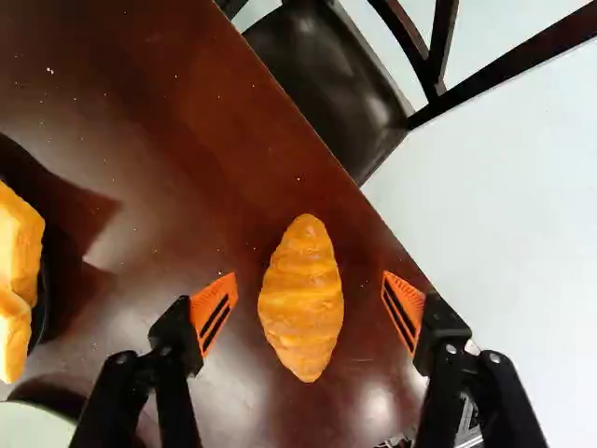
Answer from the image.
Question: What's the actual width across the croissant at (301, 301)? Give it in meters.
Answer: 0.063 m

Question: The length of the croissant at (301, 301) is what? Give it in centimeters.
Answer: 11.6 cm

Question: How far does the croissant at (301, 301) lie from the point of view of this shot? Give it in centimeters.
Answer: 15.5 cm

